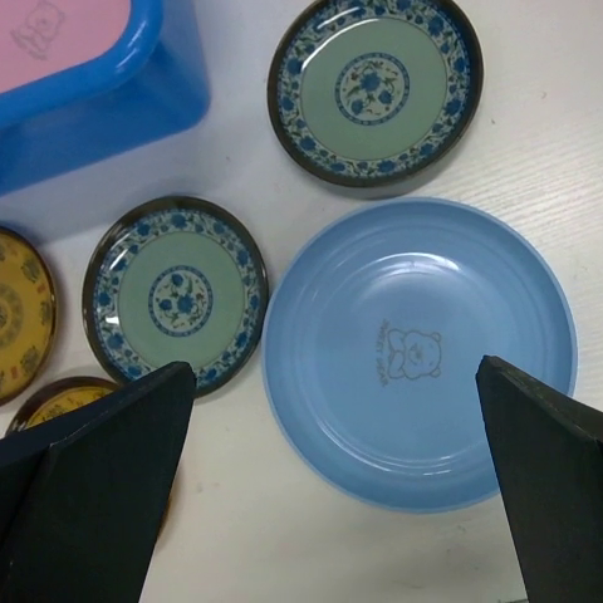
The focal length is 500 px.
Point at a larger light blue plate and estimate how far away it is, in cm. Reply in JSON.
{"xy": [392, 304], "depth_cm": 35.4}
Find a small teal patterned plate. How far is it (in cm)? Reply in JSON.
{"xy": [175, 282], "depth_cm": 38.6}
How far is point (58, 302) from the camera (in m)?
0.405
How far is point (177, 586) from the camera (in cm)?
36.8
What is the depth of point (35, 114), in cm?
26.9
